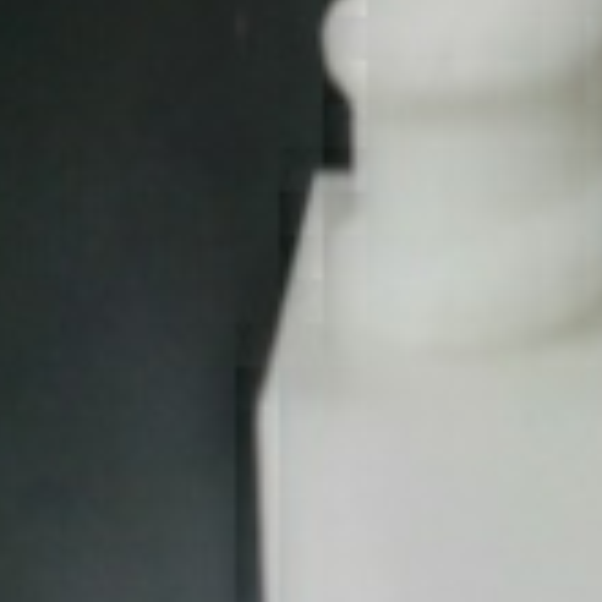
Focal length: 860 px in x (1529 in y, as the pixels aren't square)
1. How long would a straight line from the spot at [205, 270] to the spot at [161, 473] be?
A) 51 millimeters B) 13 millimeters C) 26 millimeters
B) 13 millimeters
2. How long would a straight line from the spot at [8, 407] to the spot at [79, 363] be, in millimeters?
8 millimeters
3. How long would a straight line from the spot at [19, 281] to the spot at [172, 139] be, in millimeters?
17 millimeters
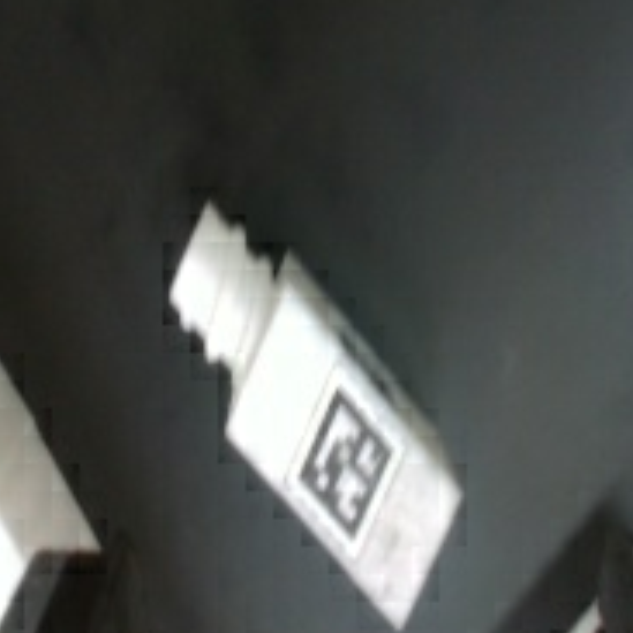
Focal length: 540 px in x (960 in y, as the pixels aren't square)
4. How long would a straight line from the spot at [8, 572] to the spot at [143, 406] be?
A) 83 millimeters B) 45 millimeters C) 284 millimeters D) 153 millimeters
B) 45 millimeters
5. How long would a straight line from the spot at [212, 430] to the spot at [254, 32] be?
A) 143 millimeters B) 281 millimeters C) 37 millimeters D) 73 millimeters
D) 73 millimeters
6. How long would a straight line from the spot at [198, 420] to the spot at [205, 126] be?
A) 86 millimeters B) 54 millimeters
B) 54 millimeters
